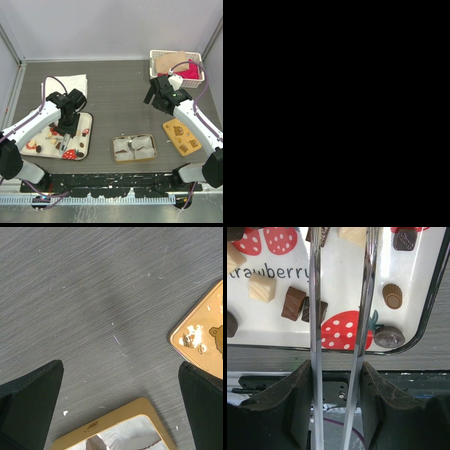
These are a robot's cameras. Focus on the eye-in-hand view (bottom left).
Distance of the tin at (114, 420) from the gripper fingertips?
170 mm.
